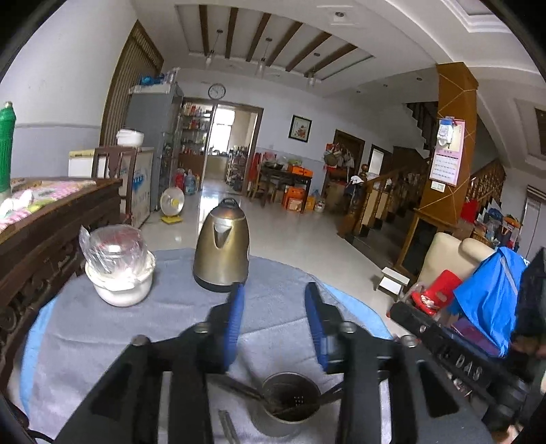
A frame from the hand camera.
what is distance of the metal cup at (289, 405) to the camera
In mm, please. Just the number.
212

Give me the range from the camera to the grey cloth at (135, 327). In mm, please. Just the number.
334

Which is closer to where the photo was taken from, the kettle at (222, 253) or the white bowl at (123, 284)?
white bowl

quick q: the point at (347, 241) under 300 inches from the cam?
Yes.

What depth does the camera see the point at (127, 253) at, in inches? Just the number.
13.6

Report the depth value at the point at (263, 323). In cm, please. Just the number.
45.3

